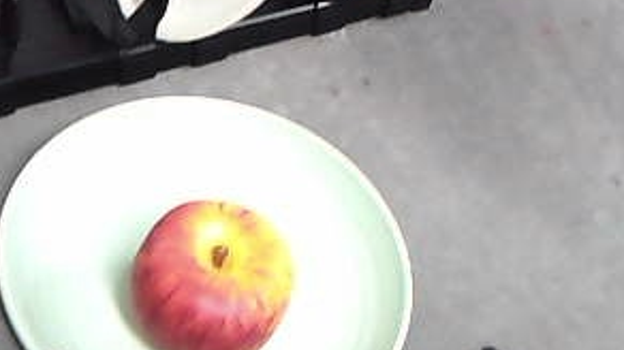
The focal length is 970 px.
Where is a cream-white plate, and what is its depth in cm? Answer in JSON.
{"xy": [82, 203], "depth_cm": 48.4}
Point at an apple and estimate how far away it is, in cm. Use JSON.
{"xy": [210, 267], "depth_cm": 40.8}
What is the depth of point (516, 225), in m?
0.559
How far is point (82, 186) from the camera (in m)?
0.487
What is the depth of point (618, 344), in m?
0.522
